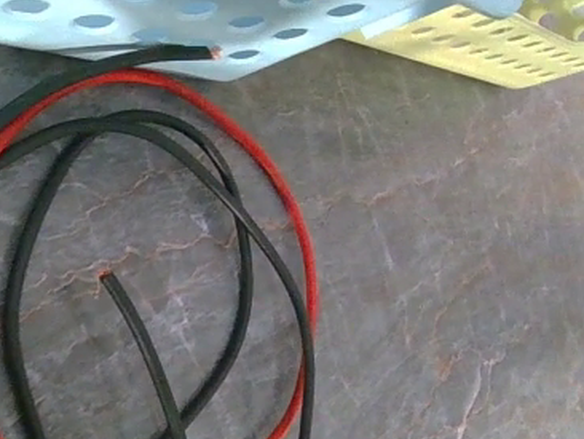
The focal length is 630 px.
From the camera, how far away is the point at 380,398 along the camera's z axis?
0.217 meters

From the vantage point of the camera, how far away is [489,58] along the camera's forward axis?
27.9 cm

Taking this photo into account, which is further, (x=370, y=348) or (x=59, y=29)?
(x=370, y=348)

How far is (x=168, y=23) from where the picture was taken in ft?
0.430

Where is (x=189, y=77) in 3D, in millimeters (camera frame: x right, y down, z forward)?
(-29, -40, 176)

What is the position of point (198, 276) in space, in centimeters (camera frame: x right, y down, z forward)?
(-2.5, 1.5, 16.5)

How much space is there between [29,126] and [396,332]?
5.88 inches

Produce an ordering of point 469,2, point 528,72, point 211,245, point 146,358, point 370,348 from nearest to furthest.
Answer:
point 469,2, point 146,358, point 211,245, point 370,348, point 528,72

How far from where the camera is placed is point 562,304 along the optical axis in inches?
14.06

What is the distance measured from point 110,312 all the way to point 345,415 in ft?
0.304

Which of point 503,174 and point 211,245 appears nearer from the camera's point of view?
point 211,245

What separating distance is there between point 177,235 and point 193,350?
30mm

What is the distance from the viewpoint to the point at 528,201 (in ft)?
1.133

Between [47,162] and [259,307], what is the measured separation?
7.4 centimetres

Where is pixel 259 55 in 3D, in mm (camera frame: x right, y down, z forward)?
(-9, -41, 161)

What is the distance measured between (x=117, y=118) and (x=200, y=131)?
27 millimetres

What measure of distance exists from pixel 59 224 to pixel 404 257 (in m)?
0.144

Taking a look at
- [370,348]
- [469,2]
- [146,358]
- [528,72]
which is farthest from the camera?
[528,72]

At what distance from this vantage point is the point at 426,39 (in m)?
0.244

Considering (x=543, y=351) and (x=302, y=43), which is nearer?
(x=302, y=43)

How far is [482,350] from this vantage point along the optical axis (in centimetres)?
27.8

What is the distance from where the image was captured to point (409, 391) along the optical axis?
23.1 centimetres

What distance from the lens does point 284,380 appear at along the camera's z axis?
18.3 cm
